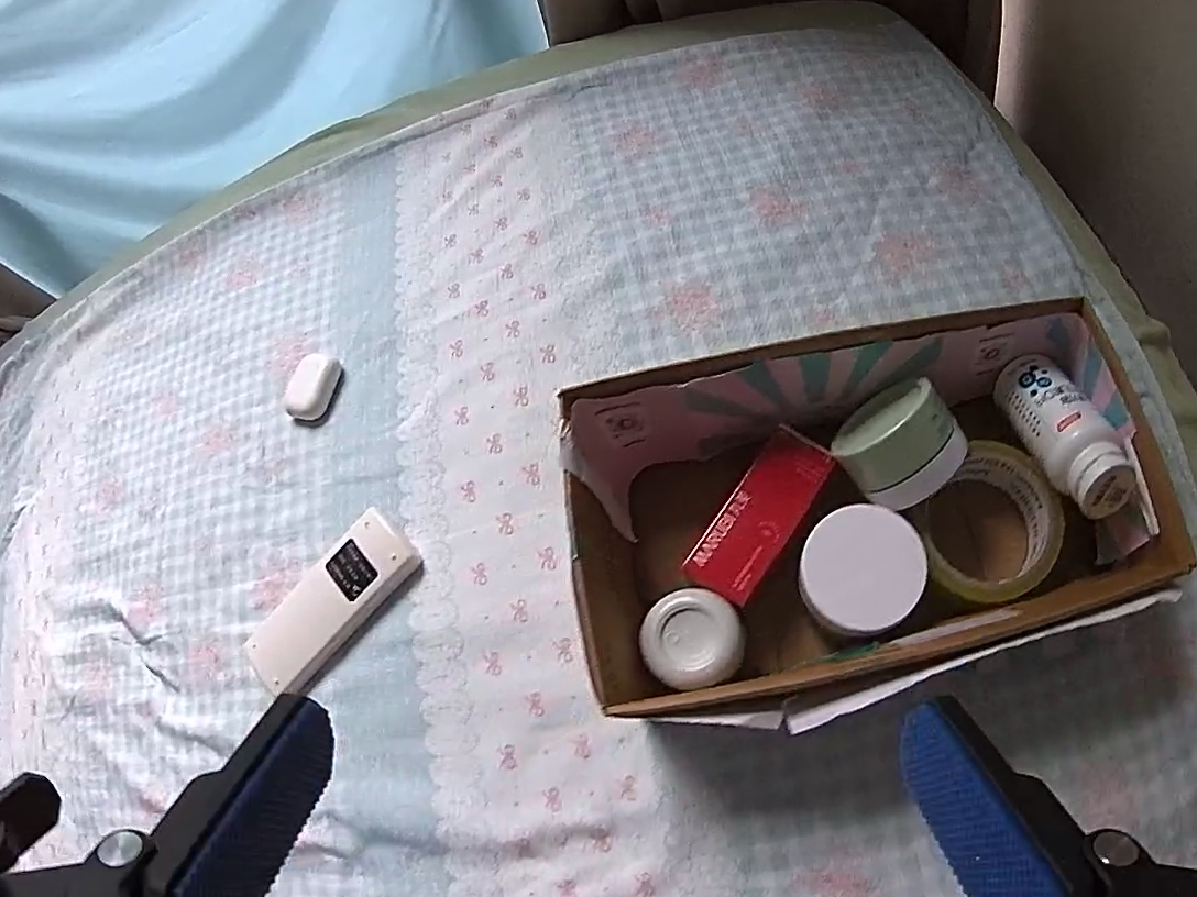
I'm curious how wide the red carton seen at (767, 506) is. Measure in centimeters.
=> 4.1 centimeters.
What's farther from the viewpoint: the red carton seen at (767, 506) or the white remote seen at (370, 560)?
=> The white remote.
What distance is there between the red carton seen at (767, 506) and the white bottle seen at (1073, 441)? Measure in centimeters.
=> 17.6 centimeters.
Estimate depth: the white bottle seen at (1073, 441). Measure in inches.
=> 11.6 inches.
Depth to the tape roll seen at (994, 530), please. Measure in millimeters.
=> 369 millimeters.
